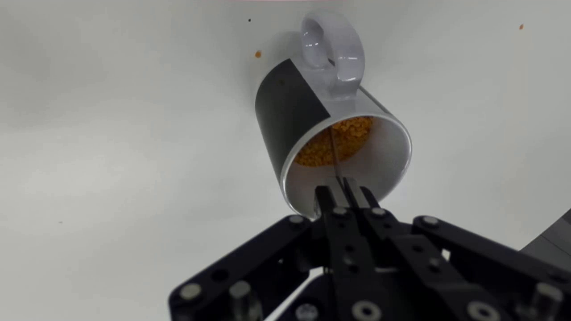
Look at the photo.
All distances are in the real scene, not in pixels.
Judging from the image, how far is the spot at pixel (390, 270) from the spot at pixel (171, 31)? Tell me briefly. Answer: Just about 8.0 in.
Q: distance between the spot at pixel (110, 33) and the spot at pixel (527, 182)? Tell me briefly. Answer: ~21.5 in
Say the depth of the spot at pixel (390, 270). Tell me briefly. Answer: Around 3.9 in.
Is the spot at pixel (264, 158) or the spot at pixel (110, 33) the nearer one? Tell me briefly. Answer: Going with the spot at pixel (110, 33).
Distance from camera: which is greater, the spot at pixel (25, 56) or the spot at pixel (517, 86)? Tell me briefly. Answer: Probably the spot at pixel (517, 86).
